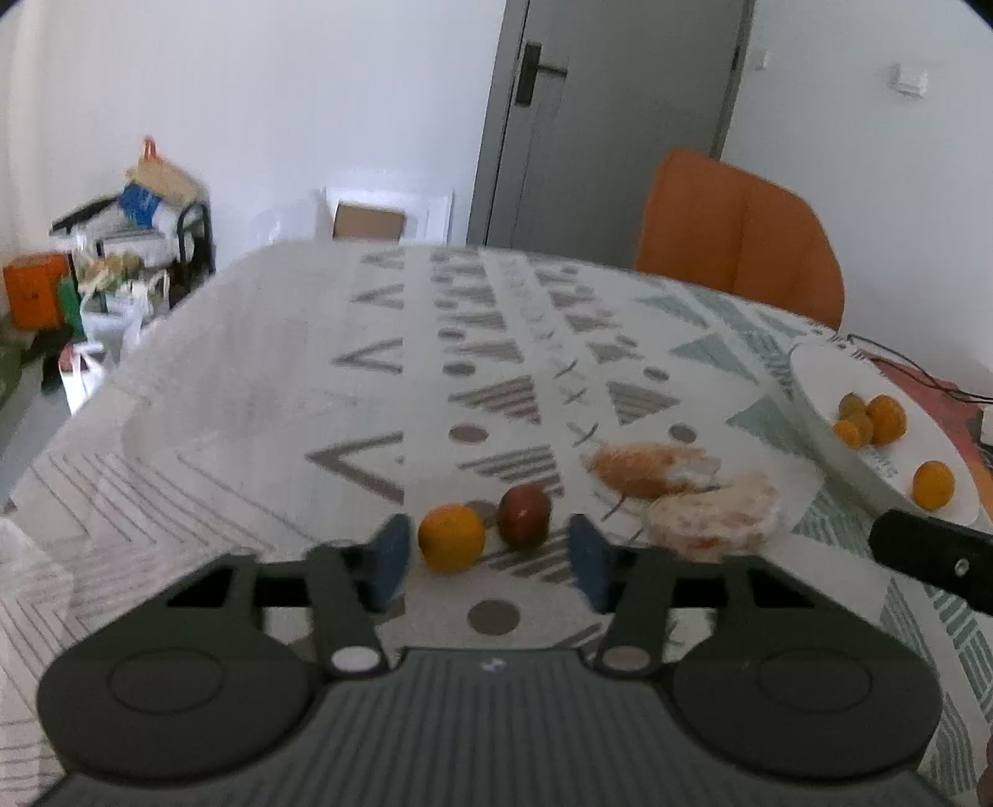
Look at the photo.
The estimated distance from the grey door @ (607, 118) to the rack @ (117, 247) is one thousand nine hundred twenty-five millimetres.
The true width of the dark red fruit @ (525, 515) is twenty-two millimetres.
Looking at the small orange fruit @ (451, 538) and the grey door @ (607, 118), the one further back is the grey door.
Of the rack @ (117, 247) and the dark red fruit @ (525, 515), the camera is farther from the rack.
